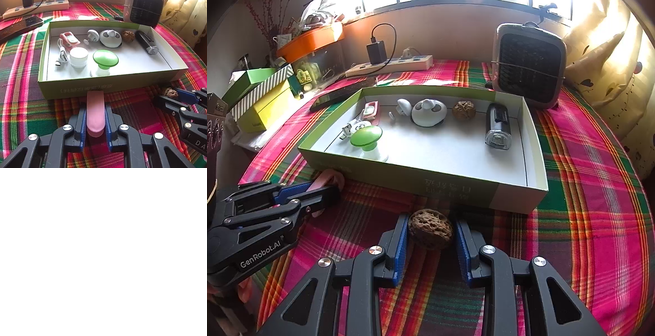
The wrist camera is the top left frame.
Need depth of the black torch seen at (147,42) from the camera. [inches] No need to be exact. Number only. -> 9
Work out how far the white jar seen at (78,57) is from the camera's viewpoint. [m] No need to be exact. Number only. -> 0.15
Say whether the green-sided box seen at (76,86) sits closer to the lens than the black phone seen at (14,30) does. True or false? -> True.
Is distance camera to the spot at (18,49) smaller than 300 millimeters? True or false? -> True.
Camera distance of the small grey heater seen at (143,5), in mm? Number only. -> 242
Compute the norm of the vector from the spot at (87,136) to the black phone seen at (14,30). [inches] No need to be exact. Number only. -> 11
